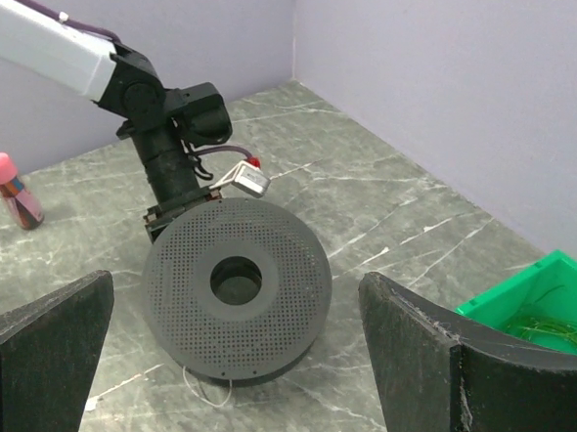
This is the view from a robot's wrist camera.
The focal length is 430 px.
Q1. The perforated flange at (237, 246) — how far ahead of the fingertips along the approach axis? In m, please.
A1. 0.186 m.

